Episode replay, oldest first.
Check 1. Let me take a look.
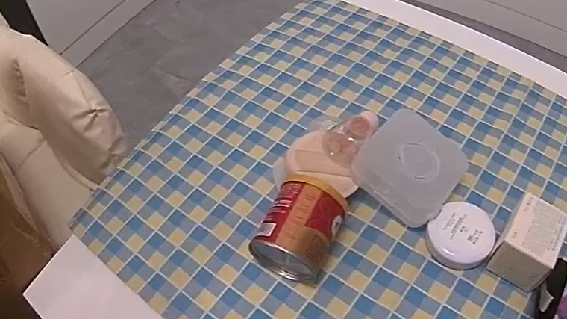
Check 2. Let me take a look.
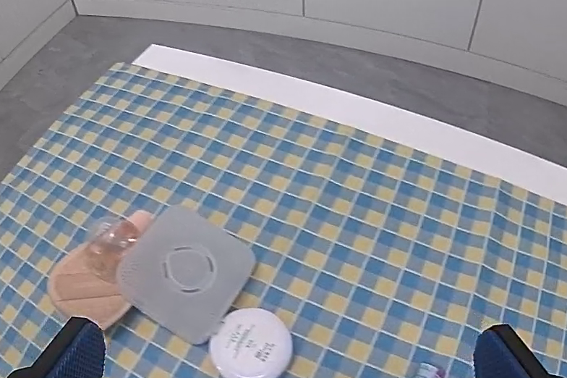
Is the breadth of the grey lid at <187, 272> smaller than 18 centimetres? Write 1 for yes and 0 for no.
1
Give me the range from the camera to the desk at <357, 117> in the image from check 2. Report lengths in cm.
Along the camera's viewing axis, the desk at <357, 117> in the image from check 2 is 43.5 centimetres out.
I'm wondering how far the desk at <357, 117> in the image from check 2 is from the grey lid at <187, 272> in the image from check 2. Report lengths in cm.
The distance from the grey lid at <187, 272> in the image from check 2 to the desk at <357, 117> in the image from check 2 is 23.4 centimetres.
